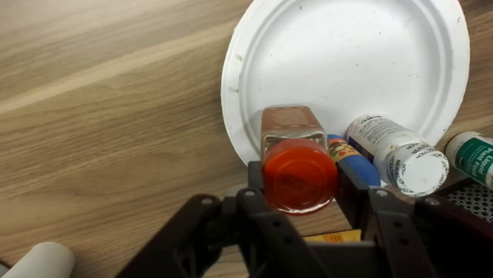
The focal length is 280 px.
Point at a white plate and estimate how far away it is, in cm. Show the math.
Position in the image: (355, 58)
Edge pixels: (222, 81), (466, 81)
Size in pixels = 466 − 222 = 244 px
Actual size ≈ 21.6 cm
Depth = focal length × actual size / size in pixels = 280 × 21.6 / 244 = 24.8 cm
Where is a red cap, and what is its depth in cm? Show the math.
Position in the image: (300, 169)
Edge pixels: (299, 138), (302, 214)
Size in pixels = √((302 − 299)² + (214 − 138)²) = 76 px
Actual size ≈ 4.3 cm
Depth = focal length × actual size / size in pixels = 280 × 4.3 / 76 = 15.8 cm
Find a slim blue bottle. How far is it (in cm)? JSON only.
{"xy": [343, 151], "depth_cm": 23.8}
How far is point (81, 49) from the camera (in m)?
0.231
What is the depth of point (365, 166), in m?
0.217
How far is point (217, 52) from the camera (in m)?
0.242
